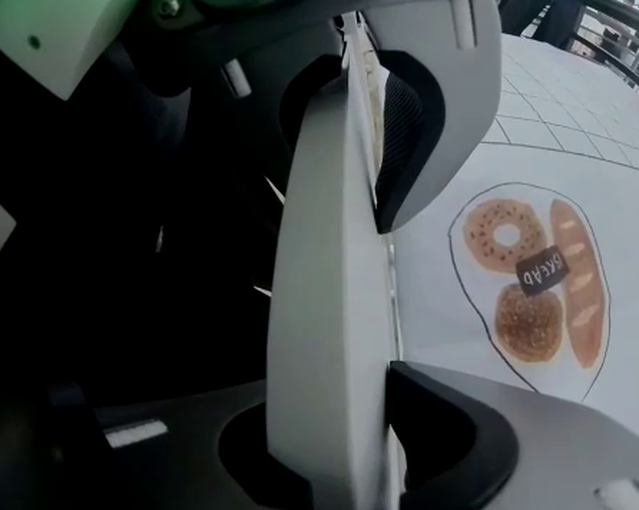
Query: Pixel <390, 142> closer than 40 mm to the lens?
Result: no
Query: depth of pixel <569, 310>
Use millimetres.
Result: Roughly 78 mm from the viewpoint.
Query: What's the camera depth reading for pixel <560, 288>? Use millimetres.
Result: 85 mm.
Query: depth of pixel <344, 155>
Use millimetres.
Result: 67 mm from the camera.
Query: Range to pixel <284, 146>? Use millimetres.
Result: Its depth is about 81 mm.
